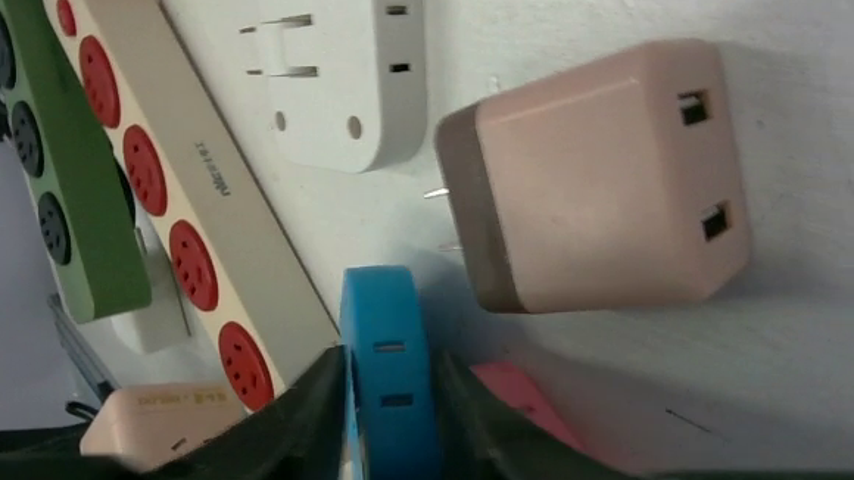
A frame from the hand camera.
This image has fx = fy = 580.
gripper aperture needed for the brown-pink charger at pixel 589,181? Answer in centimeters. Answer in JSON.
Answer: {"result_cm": 4.9}
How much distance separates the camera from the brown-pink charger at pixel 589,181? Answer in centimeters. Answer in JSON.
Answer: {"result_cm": 9.0}
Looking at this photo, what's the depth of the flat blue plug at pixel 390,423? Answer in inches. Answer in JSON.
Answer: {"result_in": 5.1}
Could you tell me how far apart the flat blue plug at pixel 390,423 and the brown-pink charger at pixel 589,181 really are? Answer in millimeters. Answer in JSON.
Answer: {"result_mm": 68}
